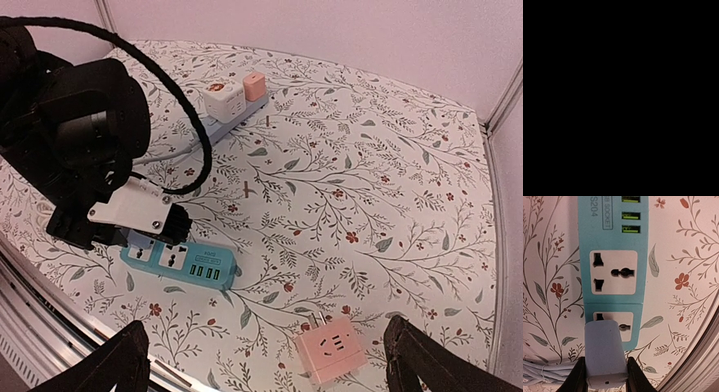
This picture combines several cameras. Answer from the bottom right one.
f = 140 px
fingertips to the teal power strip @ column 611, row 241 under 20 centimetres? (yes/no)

yes

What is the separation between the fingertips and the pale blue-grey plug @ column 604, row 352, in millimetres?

It measures 16 millimetres.

